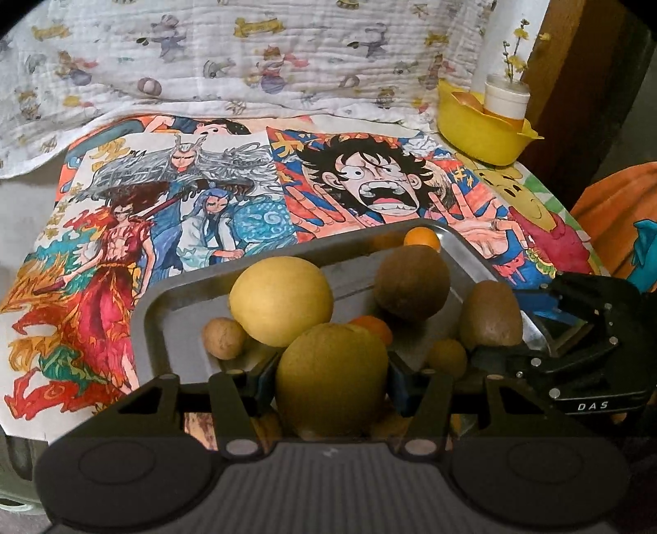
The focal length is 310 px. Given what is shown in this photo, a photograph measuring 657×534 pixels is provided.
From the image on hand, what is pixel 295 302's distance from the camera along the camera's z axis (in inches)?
6.66

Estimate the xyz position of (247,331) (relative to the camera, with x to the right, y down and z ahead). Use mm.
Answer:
(-50, 28, 176)

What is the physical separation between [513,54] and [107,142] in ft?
2.237

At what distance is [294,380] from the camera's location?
0.119 meters

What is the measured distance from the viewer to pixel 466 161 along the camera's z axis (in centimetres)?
46.9

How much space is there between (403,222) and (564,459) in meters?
0.267

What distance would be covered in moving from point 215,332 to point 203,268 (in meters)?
0.061

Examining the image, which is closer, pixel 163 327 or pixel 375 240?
pixel 163 327

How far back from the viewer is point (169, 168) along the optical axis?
0.296m

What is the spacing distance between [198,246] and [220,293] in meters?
0.053

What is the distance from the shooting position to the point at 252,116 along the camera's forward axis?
393 mm

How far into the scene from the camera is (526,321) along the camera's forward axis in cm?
23.1

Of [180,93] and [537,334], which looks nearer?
[537,334]

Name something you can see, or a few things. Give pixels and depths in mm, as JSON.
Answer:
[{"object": "yellow-green round fruit", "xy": [331, 381], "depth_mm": 115}, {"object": "kiwi", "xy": [491, 314], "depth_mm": 191}, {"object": "metal tray", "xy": [180, 288], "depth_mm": 198}, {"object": "printed white cloth", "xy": [247, 52], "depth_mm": 323}, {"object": "yellow bowl", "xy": [481, 128], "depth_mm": 409}, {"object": "white jar", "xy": [506, 96], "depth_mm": 365}]

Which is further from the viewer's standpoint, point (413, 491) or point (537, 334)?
point (537, 334)

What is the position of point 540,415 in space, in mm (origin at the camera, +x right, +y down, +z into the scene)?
(57, 35, 62)

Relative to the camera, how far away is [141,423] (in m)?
0.059

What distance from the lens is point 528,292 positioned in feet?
0.702
